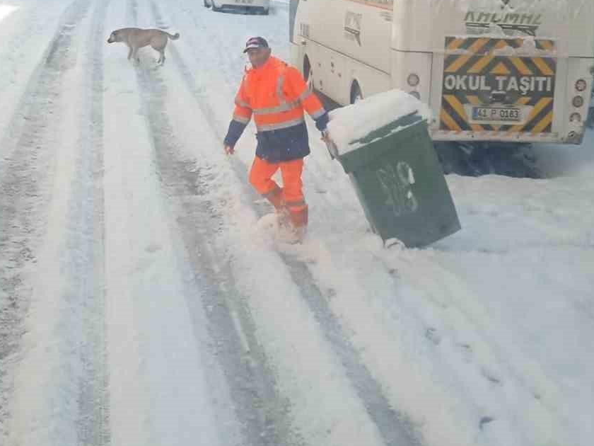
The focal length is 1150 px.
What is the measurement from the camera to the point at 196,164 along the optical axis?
39.4ft

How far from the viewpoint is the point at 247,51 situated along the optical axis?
9.24m

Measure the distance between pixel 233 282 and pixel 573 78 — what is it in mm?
5496

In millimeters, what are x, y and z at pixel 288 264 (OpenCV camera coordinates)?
(-67, 313, 8685)

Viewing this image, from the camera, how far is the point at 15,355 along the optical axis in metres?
6.49

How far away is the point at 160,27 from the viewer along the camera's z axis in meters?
26.6

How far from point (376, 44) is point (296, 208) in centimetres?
404

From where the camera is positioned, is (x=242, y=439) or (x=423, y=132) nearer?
(x=242, y=439)

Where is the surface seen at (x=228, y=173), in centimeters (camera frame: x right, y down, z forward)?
(-69, -50, 1159)

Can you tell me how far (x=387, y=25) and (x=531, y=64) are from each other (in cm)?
157

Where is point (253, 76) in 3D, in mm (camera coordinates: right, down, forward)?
(-348, -1168, 9195)

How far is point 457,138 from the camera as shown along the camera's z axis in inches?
470

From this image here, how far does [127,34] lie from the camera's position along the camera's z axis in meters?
20.2

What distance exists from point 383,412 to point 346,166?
3275mm

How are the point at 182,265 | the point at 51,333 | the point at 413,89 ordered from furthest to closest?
the point at 413,89 → the point at 182,265 → the point at 51,333

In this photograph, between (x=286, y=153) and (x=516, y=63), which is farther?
(x=516, y=63)

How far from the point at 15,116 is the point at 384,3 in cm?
484

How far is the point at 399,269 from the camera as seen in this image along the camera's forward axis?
8654 mm

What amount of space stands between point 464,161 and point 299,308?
6114 mm

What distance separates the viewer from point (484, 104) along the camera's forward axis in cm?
1192

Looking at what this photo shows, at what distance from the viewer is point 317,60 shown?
16367 millimetres

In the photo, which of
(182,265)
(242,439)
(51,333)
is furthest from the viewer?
(182,265)

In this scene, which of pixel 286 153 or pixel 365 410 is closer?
pixel 365 410
